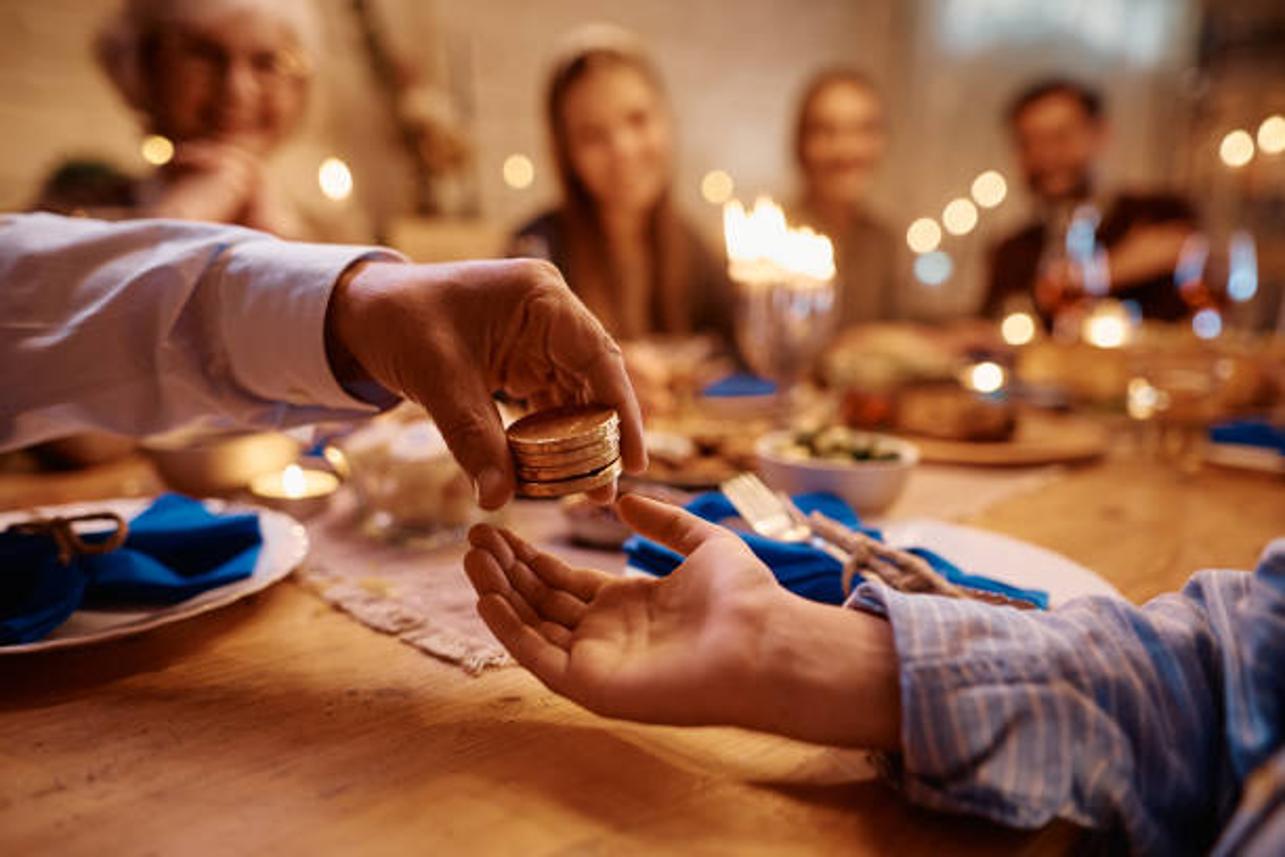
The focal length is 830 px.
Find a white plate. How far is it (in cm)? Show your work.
Position in the image: (992, 557)
Edges: (630, 566), (1118, 591)
Apparent size = sqrt((1118 - 630)^2 + (591 - 566)^2) = 489 px
Real size ≈ 29.4 cm
Depth = focal length * real size / apparent size = 830 * 29.4 / 489 = 49.9 cm
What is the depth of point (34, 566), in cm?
42.3
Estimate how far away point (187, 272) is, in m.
0.461
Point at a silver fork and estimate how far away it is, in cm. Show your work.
Position in the image: (773, 515)
Edges: (725, 482), (847, 561)
Apparent size = sqrt((847 - 725)^2 + (561 - 482)^2) = 145 px
Real size ≈ 8.9 cm
Depth = focal length * real size / apparent size = 830 * 8.9 / 145 = 50.9 cm
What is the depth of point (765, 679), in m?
0.331
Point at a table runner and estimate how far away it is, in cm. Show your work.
Position in the image: (444, 584)
Edges: (305, 584), (1061, 471)
Apparent size = sqrt((1061 - 305)^2 + (584 - 471)^2) = 764 px
Real size ≈ 47.7 cm
Depth = focal length * real size / apparent size = 830 * 47.7 / 764 = 51.8 cm
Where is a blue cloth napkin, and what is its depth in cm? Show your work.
Position in the image: (809, 559)
Edges: (633, 538), (1044, 593)
Apparent size = sqrt((1044 - 633)^2 + (593 - 538)^2) = 415 px
Real size ≈ 21.8 cm
Depth = focal length * real size / apparent size = 830 * 21.8 / 415 = 43.6 cm
